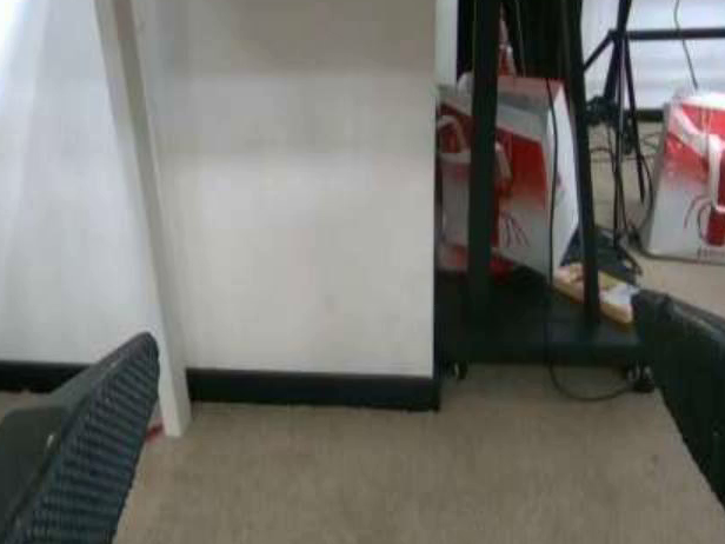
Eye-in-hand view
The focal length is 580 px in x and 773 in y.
[request] Determine whether point (672, 359) is positioned farther from the camera than point (151, 10).
[reply] No.
[request] am i right that point (646, 13) is further from camera than point (547, 174)
[reply] Yes.
